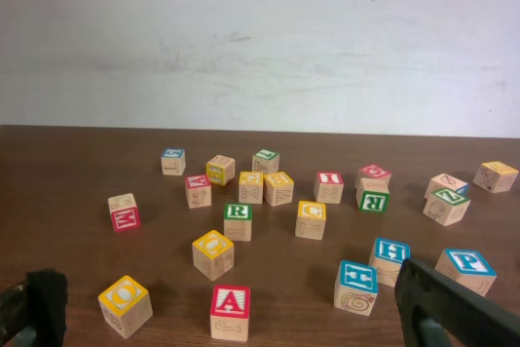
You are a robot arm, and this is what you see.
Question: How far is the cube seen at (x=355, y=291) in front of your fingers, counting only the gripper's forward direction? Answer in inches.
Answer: About 5 in.

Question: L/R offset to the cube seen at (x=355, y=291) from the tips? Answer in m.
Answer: Right 0.11 m.

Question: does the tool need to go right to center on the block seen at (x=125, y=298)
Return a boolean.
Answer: False

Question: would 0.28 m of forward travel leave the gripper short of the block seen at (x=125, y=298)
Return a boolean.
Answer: False

